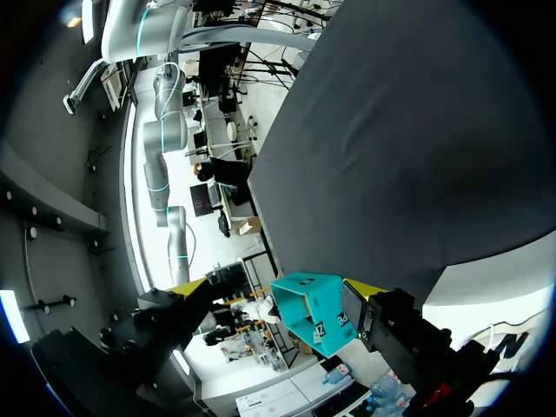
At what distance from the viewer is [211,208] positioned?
3191 mm

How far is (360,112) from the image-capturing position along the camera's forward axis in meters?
0.356

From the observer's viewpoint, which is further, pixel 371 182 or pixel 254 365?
pixel 254 365

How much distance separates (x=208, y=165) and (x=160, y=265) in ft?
6.753

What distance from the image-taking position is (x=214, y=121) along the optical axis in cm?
390.4

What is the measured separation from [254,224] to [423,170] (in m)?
2.751

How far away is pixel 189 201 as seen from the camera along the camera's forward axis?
10.730 ft

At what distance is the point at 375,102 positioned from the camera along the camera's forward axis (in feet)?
1.013

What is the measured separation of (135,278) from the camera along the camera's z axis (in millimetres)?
2250

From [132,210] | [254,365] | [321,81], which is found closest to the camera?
[321,81]

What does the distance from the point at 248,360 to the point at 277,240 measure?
3370mm

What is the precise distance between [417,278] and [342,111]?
456 millimetres

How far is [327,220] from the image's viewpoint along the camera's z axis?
600 millimetres

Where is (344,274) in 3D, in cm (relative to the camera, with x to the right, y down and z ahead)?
(23.3, 21.0, 57.6)

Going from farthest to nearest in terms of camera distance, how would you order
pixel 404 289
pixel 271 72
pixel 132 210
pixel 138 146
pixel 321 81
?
pixel 138 146, pixel 132 210, pixel 271 72, pixel 321 81, pixel 404 289

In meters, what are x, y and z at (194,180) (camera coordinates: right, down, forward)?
(-1.659, -0.659, 3.398)

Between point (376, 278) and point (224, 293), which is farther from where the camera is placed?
point (224, 293)

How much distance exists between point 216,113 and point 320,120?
13.958 ft

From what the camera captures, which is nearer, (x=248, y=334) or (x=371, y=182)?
(x=371, y=182)

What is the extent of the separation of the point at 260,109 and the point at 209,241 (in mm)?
2454

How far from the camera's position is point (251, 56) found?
194.9cm

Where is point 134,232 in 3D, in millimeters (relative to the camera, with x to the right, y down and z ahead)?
(-2449, 334, 2450)

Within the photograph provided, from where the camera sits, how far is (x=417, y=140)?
0.843ft
